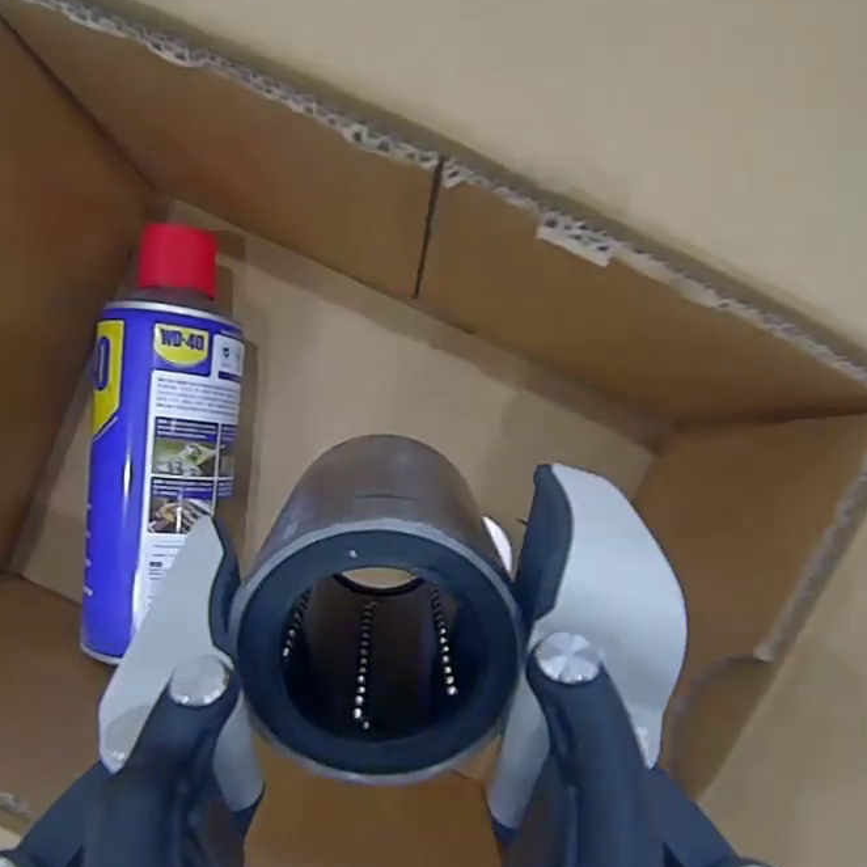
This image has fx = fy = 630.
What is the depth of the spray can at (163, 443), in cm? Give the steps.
Real size ≈ 6.1 cm
Opposite edges: (92, 439), (234, 448)
Apparent size = √((234 − 92)² + (448 − 439)²) = 142 px
Depth = focal length × real size ÷ apparent size = 630 × 6.1 ÷ 142 = 27.1 cm
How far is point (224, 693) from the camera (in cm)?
8.8
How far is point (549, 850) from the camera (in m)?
0.074
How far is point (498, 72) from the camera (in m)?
0.161
